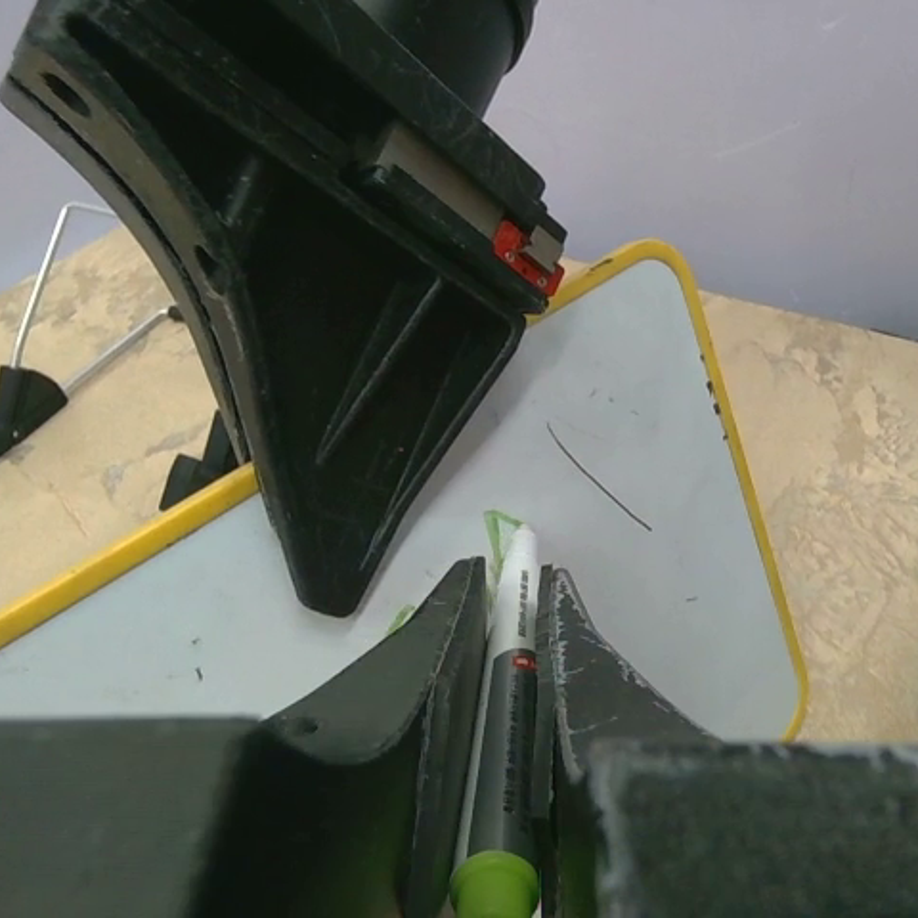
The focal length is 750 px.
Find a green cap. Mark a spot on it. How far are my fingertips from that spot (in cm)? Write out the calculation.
Where the fingertips would meet: at (512, 588), depth ≈ 14.8 cm
Green cap: at (496, 884), depth ≈ 8.7 cm
Forward = object depth - fingertip depth = 8.7 - 14.8 = -6.1 cm
Right of the fingertips ≈ 0.1 cm
Down from the fingertips ≈ 2.5 cm
Total distance = sqrt(forward^2 + right^2 + down^2) = sqrt((-6.1)^2 + 0.1^2 + 2.5^2) = 6.6 cm
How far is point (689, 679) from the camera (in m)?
0.258
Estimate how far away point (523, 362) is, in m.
0.200
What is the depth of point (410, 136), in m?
0.135
